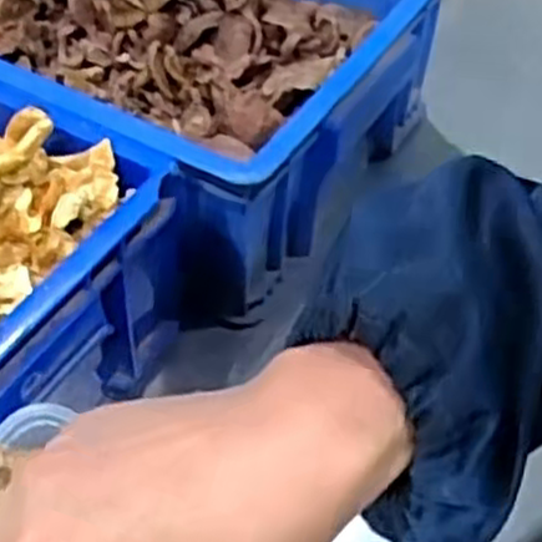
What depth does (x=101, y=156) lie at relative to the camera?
0.455 meters

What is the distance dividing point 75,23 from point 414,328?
464 mm

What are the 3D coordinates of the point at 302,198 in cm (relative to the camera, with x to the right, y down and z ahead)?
(1.8, -4.2, 53.5)

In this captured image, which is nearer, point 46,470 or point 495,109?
point 46,470

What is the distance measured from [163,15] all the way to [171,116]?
9.0 centimetres

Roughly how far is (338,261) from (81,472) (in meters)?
0.105

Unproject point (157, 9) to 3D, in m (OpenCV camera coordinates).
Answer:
(-0.083, -0.194, 0.659)

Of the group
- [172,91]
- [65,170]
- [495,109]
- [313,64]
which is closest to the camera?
[65,170]

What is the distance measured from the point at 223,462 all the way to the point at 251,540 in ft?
0.068

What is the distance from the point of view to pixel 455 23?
0.764 meters

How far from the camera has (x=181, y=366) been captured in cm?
52.9

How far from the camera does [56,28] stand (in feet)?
2.080

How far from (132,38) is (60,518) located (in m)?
0.479

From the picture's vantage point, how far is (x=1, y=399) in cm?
38.3

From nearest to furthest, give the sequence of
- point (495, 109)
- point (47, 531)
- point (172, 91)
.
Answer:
point (47, 531), point (172, 91), point (495, 109)

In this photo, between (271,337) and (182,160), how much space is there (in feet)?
0.451

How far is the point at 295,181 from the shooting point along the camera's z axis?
512mm

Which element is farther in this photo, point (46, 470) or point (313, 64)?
point (313, 64)

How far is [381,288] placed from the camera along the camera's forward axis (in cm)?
26.3

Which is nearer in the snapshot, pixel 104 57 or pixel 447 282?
pixel 447 282

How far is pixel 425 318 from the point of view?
25.4cm

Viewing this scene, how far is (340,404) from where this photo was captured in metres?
0.253

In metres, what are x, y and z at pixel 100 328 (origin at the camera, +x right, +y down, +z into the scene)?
(-0.080, 0.027, 0.427)
